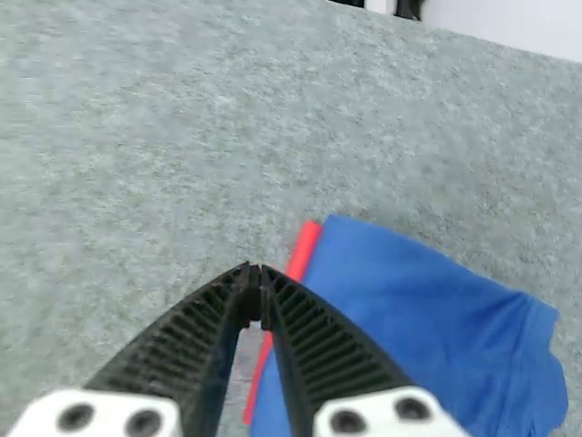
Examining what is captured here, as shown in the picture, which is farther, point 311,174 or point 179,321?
point 311,174

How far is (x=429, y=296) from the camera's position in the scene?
0.275 meters

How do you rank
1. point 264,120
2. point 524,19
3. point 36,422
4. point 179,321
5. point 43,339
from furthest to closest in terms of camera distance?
point 524,19, point 264,120, point 43,339, point 179,321, point 36,422

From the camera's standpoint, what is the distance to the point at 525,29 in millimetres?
626

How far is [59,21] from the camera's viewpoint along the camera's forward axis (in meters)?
0.316

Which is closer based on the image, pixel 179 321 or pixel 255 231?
pixel 179 321

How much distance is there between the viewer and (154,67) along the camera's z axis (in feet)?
1.056

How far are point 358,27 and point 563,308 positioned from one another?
0.279 meters

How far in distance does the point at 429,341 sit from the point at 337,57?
23.0 centimetres

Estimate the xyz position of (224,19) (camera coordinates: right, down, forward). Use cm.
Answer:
(-5.4, -16.1, 33.6)

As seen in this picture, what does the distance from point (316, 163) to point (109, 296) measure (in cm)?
17.8

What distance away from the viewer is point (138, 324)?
0.943ft

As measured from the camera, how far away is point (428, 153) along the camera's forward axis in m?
0.337

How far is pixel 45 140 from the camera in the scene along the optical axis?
30.1 centimetres

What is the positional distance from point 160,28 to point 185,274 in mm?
195

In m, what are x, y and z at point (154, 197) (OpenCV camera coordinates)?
(-0.100, -0.015, 0.305)

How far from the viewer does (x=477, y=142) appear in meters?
0.344

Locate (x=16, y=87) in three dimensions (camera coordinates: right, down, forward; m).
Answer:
(-0.203, -0.097, 0.304)

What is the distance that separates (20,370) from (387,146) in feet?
1.006

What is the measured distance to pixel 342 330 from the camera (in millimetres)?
102

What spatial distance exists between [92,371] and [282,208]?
17.1 centimetres

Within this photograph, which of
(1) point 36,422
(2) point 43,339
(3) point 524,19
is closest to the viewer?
(1) point 36,422
